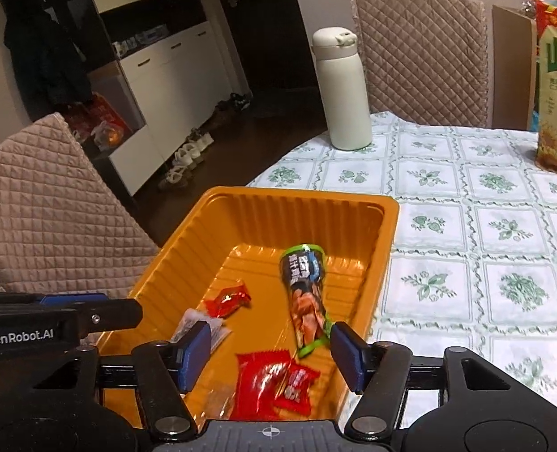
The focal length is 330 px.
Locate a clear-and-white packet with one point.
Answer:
(190, 320)

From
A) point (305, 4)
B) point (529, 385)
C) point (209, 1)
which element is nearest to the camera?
point (529, 385)

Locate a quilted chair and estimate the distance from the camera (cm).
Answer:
(424, 55), 88.9 cm

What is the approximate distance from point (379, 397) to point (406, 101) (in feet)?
3.66

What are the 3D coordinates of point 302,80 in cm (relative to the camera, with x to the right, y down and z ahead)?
(21.8, -130.6, 280.7)

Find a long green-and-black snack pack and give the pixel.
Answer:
(303, 292)

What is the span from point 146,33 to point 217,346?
8.229ft

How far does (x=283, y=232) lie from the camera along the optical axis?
0.36 m

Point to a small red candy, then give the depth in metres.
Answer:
(229, 299), 0.313 metres

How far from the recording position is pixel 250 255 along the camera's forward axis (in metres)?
0.38

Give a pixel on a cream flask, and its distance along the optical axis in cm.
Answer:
(341, 89), 44.0 cm

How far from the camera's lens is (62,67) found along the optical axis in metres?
1.52

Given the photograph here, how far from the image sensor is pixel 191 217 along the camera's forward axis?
351 mm

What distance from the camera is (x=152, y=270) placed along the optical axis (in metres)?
0.30

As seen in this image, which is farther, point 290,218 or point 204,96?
point 204,96

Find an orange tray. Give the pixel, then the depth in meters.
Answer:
(383, 234), 0.265 meters

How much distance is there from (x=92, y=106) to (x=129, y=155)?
1.435ft

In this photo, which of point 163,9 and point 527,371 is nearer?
point 527,371

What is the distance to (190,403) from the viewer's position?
0.26m

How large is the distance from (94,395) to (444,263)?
32.0 cm

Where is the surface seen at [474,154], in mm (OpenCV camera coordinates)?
(287, -109, 424)

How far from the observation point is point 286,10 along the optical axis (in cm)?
239.0

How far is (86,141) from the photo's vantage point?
1.88 m
